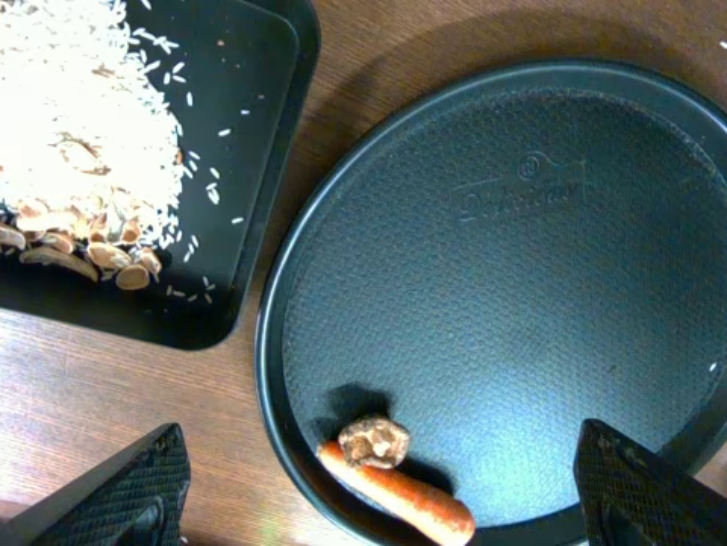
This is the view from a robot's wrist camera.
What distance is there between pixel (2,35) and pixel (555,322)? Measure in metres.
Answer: about 0.346 metres
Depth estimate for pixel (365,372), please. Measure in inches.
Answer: about 12.8 inches
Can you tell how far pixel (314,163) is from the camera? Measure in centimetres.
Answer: about 28.2 centimetres
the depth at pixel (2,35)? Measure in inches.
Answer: about 9.3 inches
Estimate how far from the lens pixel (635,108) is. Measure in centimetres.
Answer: about 28.9 centimetres
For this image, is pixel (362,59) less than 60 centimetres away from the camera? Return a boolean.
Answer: true
